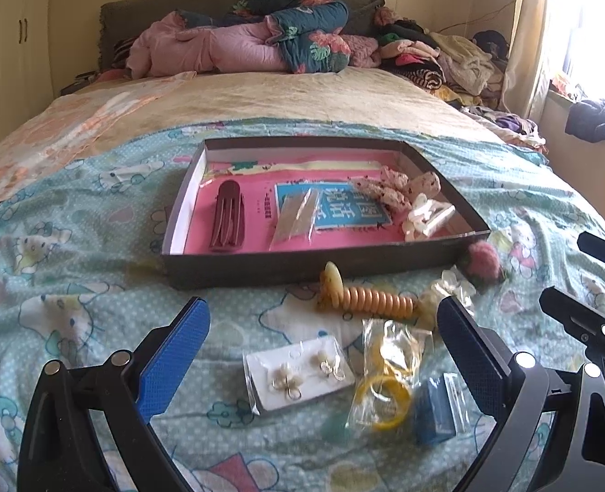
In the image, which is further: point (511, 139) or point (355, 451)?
point (511, 139)

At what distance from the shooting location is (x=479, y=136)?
0.599 metres

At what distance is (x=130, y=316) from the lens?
0.577 ft

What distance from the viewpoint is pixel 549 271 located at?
22.2 cm

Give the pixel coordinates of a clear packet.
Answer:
(294, 218)

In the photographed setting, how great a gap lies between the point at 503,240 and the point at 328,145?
0.266 m

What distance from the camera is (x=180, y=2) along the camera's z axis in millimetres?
1236

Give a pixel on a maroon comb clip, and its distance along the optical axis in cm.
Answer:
(226, 221), 26.3 cm

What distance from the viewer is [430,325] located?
0.196 metres

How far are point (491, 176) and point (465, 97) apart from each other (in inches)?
56.25

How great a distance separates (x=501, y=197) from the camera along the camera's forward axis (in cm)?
32.8

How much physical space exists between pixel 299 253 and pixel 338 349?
72 millimetres

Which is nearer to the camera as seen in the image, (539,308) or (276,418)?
(276,418)

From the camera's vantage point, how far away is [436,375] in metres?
0.169

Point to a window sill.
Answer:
[557, 97]

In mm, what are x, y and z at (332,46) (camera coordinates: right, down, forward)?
(117, -856, 992)

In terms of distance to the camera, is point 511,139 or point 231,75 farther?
point 511,139

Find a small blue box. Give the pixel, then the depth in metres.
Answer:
[436,410], 0.131 metres

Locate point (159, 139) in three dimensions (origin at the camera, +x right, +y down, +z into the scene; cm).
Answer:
(-24.8, -17.6, 41.1)

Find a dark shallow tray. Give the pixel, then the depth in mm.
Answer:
(303, 265), 208 mm

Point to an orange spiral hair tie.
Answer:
(367, 300)

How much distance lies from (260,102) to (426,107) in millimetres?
543

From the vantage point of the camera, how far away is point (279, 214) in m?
0.288
